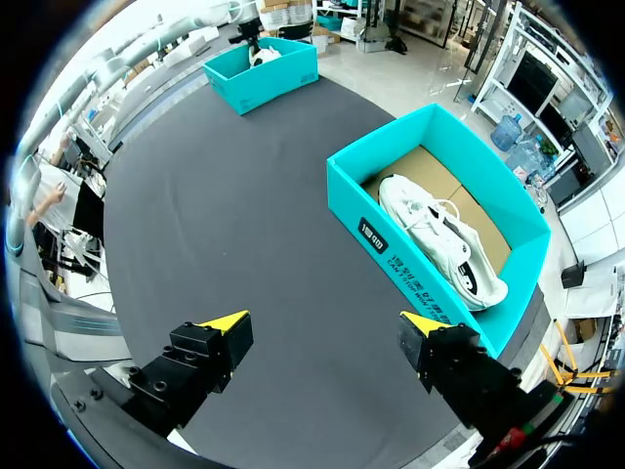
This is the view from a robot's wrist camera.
In this image, the depth of pixel (x=303, y=190) is roughly 16.1 inches.
The picture puts pixel (x=211, y=308) at a depth of 13.3 inches.
From the viewpoint of this photo, pixel (x=301, y=300) is 13.5 inches away.
Of pixel (x=241, y=296) and pixel (x=419, y=84), the camera is farther from pixel (x=419, y=84).
Pixel (x=483, y=209) appears at a camera distance of 14.9 inches.
